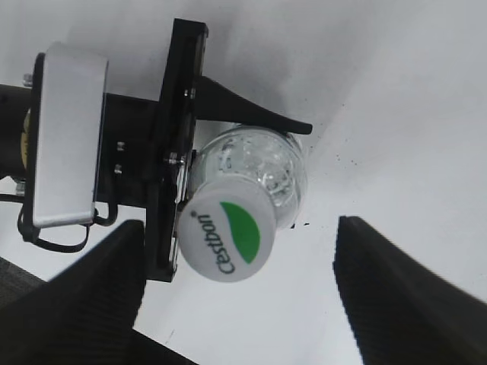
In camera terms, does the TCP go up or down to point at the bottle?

It's up.

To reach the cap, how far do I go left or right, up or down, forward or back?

It needs 0.5 centimetres left, 0.8 centimetres up and 0.1 centimetres forward.

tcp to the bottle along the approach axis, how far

Something like 1.3 centimetres.

